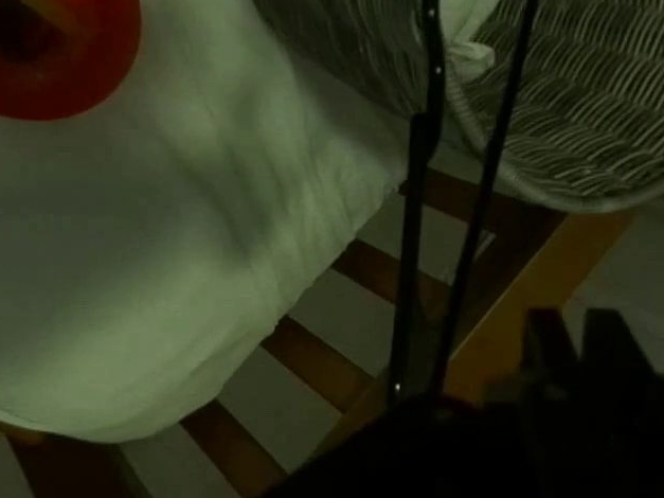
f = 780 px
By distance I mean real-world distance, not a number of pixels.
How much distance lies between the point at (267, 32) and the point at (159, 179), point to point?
12.9 centimeters
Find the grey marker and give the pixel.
I don't see any grey marker in this image.
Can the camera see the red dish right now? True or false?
True
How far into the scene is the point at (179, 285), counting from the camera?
60.9 centimeters
